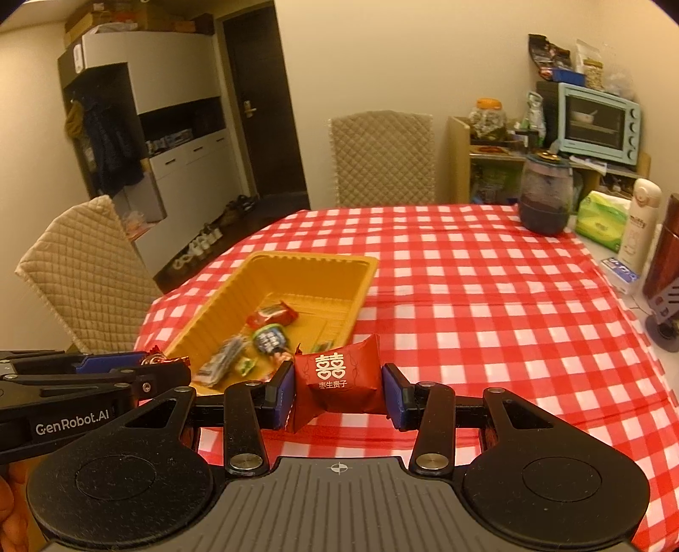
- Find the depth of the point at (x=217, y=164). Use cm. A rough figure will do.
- Maybe 275 centimetres.
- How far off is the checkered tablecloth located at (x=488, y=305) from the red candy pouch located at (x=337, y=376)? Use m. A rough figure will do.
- Roughly 0.37 metres in a straight line.
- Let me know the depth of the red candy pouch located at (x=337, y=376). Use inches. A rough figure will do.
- Somewhere near 5 inches.
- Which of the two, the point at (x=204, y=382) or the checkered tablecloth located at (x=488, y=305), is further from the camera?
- The checkered tablecloth located at (x=488, y=305) is the more distant one.
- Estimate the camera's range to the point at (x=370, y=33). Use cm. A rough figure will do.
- It's roughly 108 centimetres from the lens.
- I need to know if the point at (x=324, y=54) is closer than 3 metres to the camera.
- Yes.
